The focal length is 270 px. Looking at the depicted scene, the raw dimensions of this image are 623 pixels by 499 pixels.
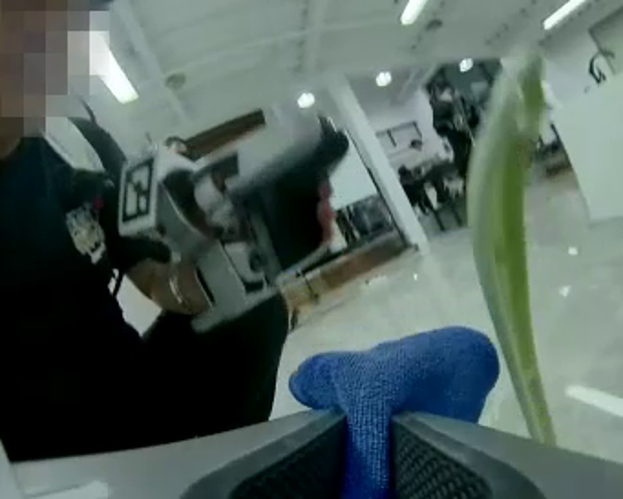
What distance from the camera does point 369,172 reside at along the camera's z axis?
10.368 feet

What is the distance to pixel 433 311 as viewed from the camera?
980 millimetres

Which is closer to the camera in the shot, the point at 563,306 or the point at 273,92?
the point at 563,306

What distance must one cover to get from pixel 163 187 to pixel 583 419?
56.7cm

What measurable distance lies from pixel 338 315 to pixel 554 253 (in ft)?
4.279

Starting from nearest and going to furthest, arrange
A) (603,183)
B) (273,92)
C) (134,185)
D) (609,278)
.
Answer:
(134,185)
(609,278)
(603,183)
(273,92)

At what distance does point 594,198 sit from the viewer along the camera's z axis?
32.28 inches

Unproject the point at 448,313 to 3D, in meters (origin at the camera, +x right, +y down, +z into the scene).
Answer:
(0.486, 0.228, 0.885)

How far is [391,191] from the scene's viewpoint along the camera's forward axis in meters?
3.362

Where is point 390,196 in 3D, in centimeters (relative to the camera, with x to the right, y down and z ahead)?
(97.1, -68.4, 336.0)

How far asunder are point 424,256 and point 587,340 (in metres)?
2.037

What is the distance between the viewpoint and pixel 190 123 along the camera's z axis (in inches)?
131.30

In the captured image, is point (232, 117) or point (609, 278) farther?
point (232, 117)

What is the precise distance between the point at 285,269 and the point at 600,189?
1381 millimetres

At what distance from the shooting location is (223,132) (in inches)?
146.81

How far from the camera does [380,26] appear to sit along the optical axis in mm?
3037

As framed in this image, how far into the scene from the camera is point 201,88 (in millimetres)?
2967

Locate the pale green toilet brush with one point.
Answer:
(501, 240)
